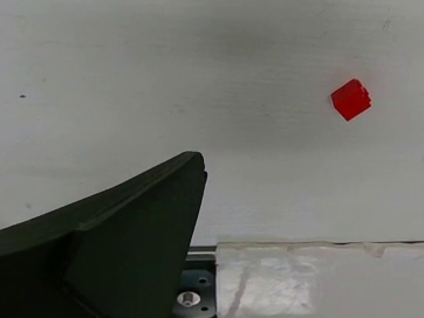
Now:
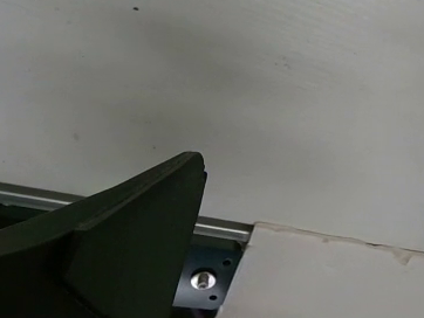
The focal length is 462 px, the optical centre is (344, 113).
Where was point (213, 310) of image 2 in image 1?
[210, 317]
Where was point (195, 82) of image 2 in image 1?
[104, 143]
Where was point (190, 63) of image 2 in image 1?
[92, 129]
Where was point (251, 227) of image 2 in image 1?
[214, 248]
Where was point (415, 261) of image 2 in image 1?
[390, 252]
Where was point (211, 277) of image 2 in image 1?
[194, 295]
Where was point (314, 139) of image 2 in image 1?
[239, 167]
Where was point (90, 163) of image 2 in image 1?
hidden
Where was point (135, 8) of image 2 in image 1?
[21, 96]
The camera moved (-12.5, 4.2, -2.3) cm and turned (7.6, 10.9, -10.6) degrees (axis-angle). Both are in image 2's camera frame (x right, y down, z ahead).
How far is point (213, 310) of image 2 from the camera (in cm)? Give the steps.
In image 1: (210, 317)
Lens distortion: small
Without the rotation = (210, 317) rotated by (-7.6, -10.9, 10.6) degrees = (45, 375)
Shift in x = 45 − 213 = -168 px
Pixels from centre = 45 − 344 = -299 px
Depth = (focal length × move right − pixels from centre × move ahead) / shift = (462 × (-12.5) − (-299) × (-2.3)) / (-168) = (-5775 − 687.7) / (-168) = -6462.7 / (-168) = 38.5 cm
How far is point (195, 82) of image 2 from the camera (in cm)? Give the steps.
In image 1: (104, 143)
Lens distortion: small
Without the rotation = (104, 143) rotated by (-7.6, -10.9, 10.6) degrees = (-33, 153)
Shift in x = -33 − 195 = -228 px
Pixels from centre = -33 − 344 = -377 px
Depth = (focal length × move right − pixels from centre × move ahead) / shift = (462 × (-12.5) − (-377) × (-2.3)) / (-228) = (-5775 − 867.1) / (-228) = -6642.1 / (-228) = 29.1 cm
